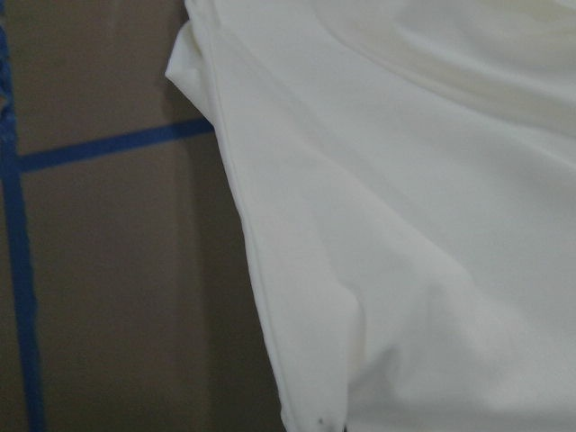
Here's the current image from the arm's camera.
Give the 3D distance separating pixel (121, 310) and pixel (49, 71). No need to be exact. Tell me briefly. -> Looks like 0.15 m.
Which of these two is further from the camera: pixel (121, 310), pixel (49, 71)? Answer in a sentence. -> The more distant is pixel (49, 71).
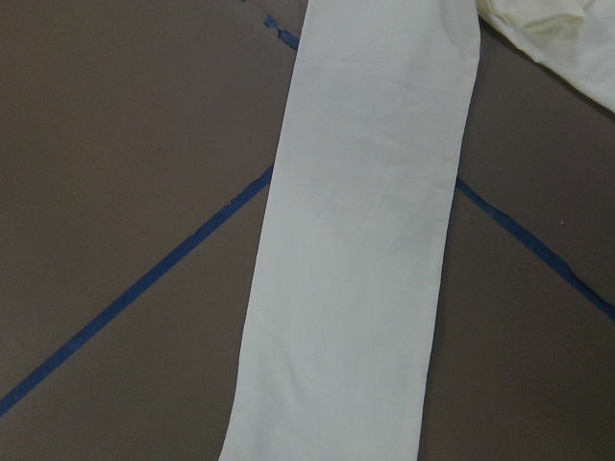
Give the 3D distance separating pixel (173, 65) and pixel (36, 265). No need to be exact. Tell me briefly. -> Looks like 0.19 m.
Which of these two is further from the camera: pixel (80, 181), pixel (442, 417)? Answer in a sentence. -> The more distant is pixel (80, 181).
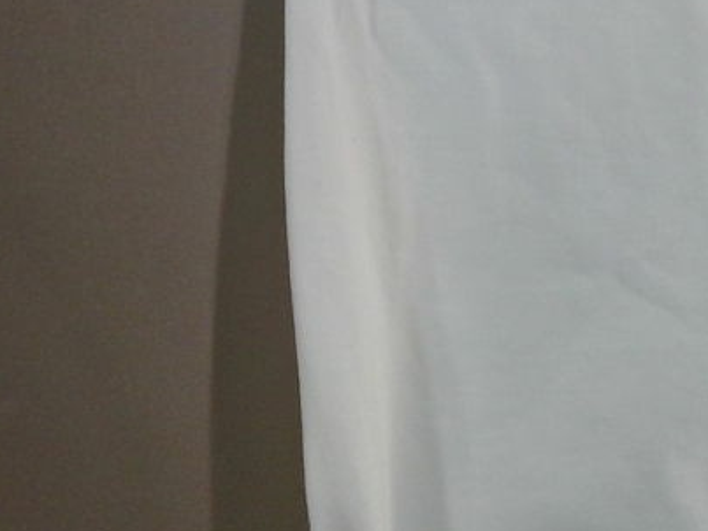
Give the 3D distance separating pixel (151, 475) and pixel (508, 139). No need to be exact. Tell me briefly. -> Looks like 0.12 m.
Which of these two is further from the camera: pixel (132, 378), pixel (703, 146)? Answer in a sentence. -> The more distant is pixel (703, 146).
